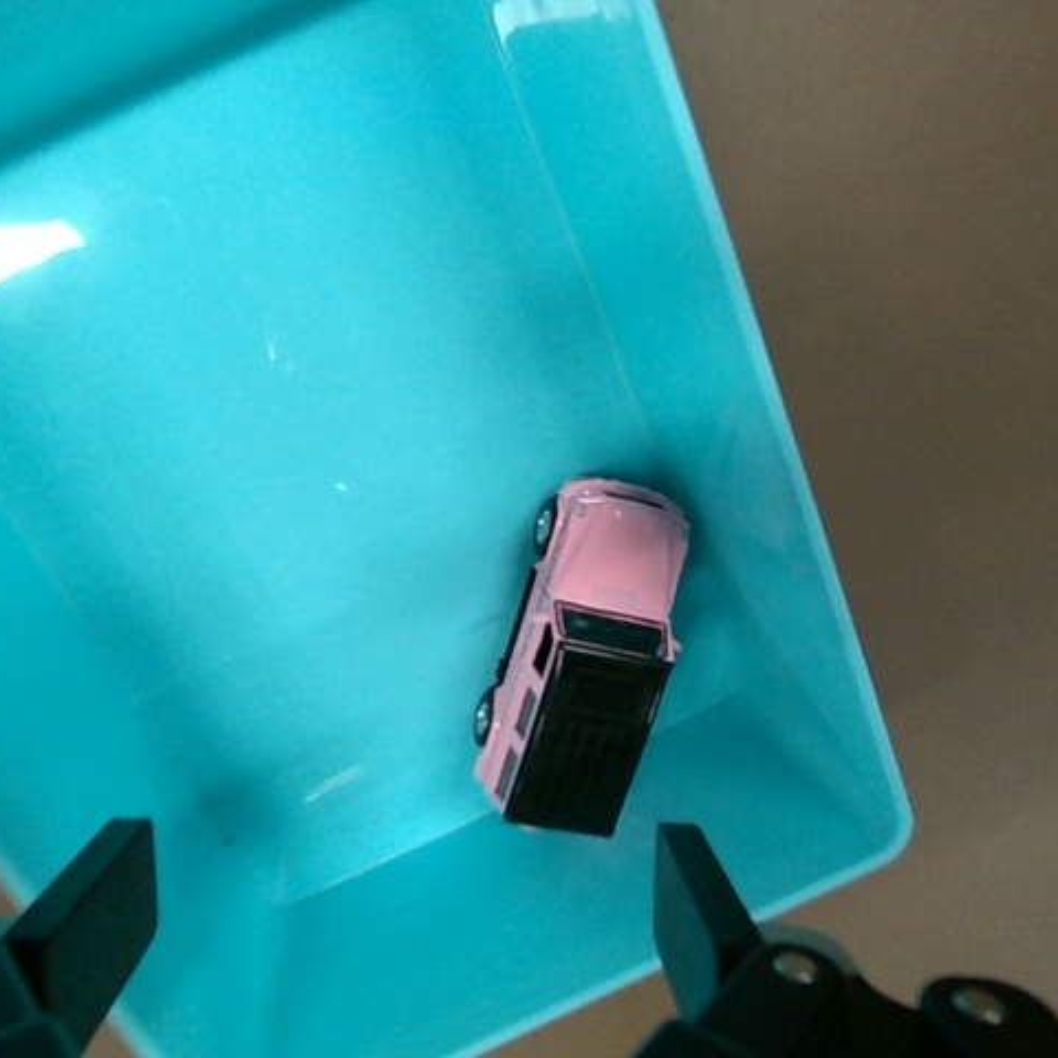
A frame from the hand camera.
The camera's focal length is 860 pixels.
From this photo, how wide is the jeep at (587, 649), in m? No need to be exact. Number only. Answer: 0.06
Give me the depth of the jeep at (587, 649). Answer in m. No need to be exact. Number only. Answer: 0.28
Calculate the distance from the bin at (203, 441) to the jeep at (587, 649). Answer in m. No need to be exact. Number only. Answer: 0.15
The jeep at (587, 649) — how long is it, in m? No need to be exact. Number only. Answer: 0.13
